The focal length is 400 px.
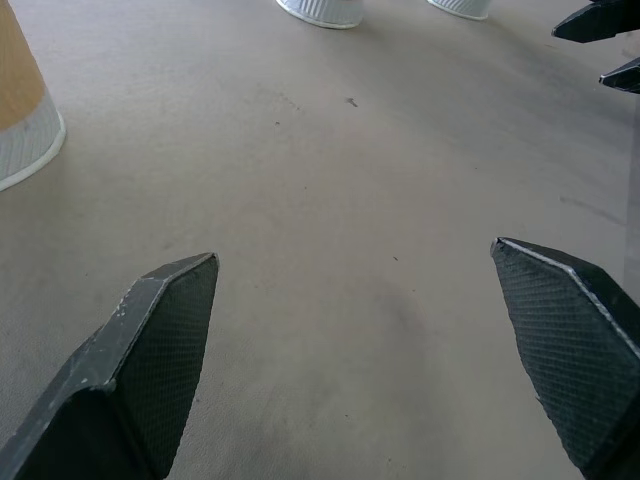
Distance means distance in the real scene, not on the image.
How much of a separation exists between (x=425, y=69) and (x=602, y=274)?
236 millimetres

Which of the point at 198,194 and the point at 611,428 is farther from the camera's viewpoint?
the point at 198,194

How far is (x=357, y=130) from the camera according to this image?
0.649ft

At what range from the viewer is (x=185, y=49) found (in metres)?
0.208

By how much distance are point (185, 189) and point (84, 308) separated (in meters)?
0.054

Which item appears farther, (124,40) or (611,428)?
(124,40)

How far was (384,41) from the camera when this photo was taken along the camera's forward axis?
28.2cm

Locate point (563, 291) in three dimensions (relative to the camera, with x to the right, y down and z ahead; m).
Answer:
(0.045, 0.009, 0.073)

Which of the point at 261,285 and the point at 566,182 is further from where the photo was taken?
the point at 566,182

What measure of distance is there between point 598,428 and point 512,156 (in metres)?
0.189

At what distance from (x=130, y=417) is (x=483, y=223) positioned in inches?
6.24

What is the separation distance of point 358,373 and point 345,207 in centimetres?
6.8

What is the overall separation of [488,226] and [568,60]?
28.9cm

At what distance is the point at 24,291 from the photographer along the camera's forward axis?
10.9 cm

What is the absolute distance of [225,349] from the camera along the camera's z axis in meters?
0.111

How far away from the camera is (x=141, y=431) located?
2.40 inches

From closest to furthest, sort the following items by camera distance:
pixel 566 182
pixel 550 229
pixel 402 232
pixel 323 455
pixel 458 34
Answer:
1. pixel 323 455
2. pixel 402 232
3. pixel 550 229
4. pixel 566 182
5. pixel 458 34

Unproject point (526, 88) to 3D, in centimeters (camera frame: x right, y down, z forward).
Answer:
(15.5, -11.6, 29.5)

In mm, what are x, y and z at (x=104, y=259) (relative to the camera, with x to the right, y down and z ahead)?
(-67, 5, 121)

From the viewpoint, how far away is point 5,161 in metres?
0.129

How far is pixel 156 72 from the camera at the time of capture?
187 mm

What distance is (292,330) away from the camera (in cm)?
12.0

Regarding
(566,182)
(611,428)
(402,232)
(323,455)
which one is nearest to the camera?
(611,428)
